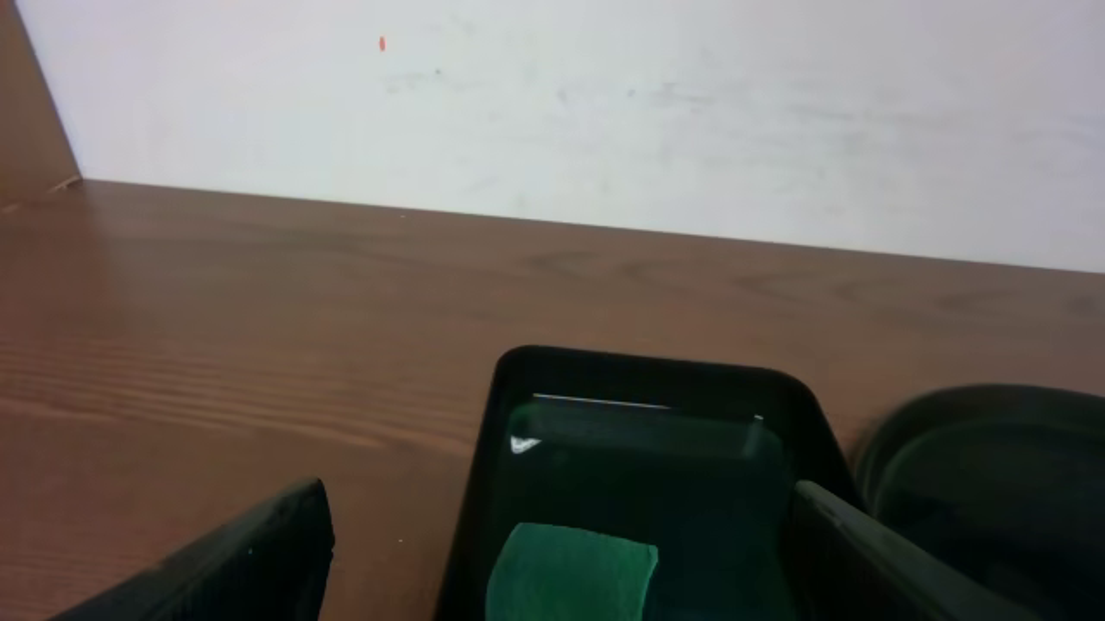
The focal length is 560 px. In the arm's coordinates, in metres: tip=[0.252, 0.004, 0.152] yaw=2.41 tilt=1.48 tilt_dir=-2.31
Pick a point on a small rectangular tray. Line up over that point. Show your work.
Small rectangular tray: pixel (648, 388)
Where the gripper would land: below the image
Error right in the image ≈ 0.070 m
Error up in the image ≈ 0.214 m
Image right, in the arm's axes = (cos(yaw), sin(yaw)) = (cos(2.41), sin(2.41)) = (-0.744, 0.668)
Image up, in the arm's axes = (-sin(yaw), cos(yaw)) = (-0.668, -0.744)
Move = error right × image right + error up × image up = 0.070 × (-0.744, 0.668) + 0.214 × (-0.668, -0.744) = (-0.195, -0.112) m
Target = tip + move = (0.252, 0.004) + (-0.195, -0.112) = (0.057, -0.108) m
Length of the move = √((-0.195)² + (-0.112)²) = 0.225 m
Lined up before moving (within 0.02 m)? 0.225 ≥ 0.02, so no
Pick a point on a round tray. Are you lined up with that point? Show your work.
Round tray: pixel (985, 457)
Where the gripper would land: below the image
Error right in the image ≈ 0.277 m
Error up in the image ≈ 0.182 m
Image right, in the arm's axes = (cos(yaw), sin(yaw)) = (cos(2.41), sin(2.41)) = (-0.744, 0.668)
Image up, in the arm's axes = (-sin(yaw), cos(yaw)) = (-0.668, -0.744)
Move = error right × image right + error up × image up = 0.277 × (-0.744, 0.668) + 0.182 × (-0.668, -0.744) = (-0.328, 0.050) m
Target = tip + move = (0.252, 0.004) + (-0.328, 0.050) = (-0.076, 0.054) m
Length of the move = √((-0.328)² + 0.050²) = 0.332 m
Lined up (within 0.02 m)? 0.332 ≥ 0.02, so no
